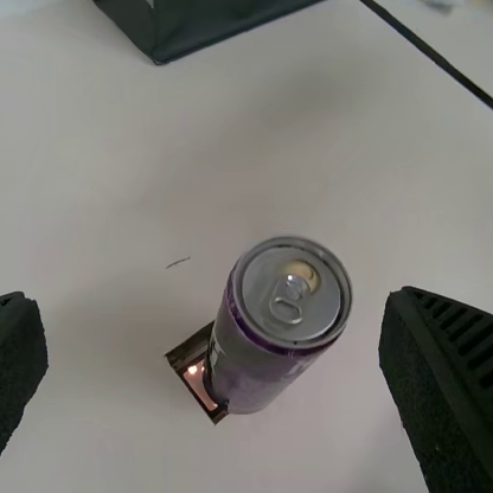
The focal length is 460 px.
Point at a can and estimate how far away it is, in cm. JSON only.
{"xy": [277, 325], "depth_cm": 19.5}
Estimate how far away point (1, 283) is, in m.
0.333
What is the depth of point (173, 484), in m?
0.293
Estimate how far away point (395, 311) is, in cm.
11.0
